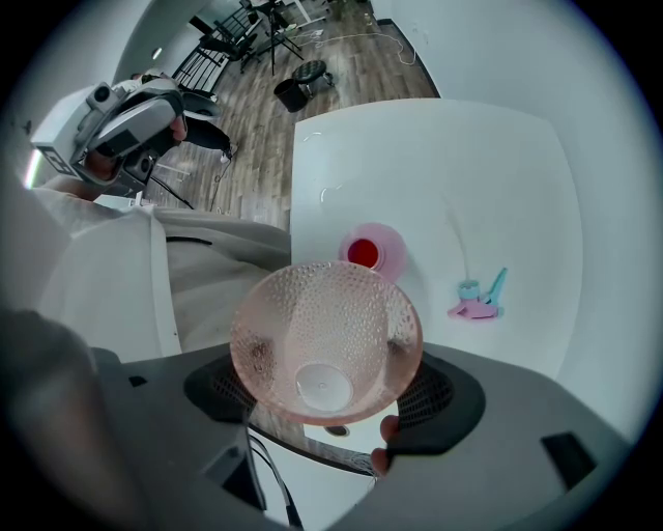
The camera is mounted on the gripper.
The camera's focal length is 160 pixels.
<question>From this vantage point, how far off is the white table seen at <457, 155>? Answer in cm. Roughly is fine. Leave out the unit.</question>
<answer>19</answer>
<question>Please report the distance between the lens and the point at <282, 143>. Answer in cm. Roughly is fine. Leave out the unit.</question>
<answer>124</answer>
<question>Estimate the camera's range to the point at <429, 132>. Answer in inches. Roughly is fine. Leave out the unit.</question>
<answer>8</answer>
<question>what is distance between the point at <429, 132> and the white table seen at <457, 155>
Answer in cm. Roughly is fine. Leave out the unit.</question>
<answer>6</answer>
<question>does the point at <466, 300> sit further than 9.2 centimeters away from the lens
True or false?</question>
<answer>true</answer>
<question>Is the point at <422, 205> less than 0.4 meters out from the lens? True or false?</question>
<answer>true</answer>
